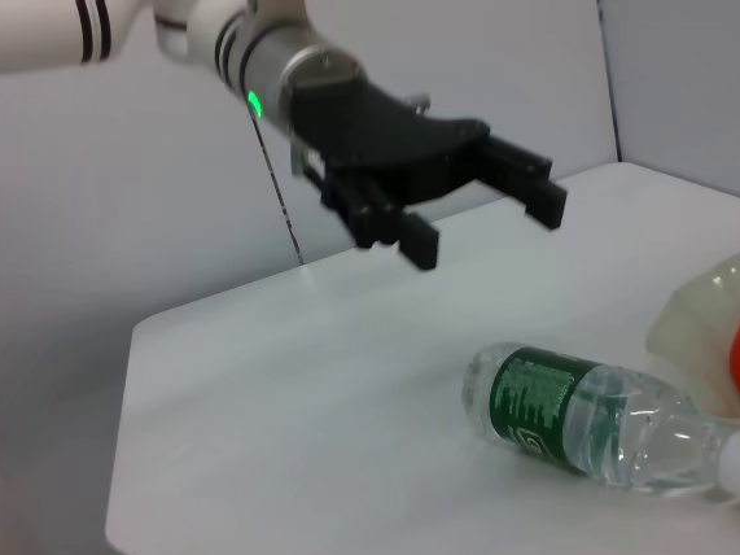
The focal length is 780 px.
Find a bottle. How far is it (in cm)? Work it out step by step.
Pixel: (607, 422)
Edge pixels: (605, 483), (633, 371)
Apparent size = √((633 - 605)² + (483 - 371)²) = 115 px
True size ≈ 6.1 cm
Depth = focal length × true size / apparent size = 780 × 6.1 / 115 = 41.4 cm
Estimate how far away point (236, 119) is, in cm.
82.2
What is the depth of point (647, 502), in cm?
41.3
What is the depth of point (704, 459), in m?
0.372
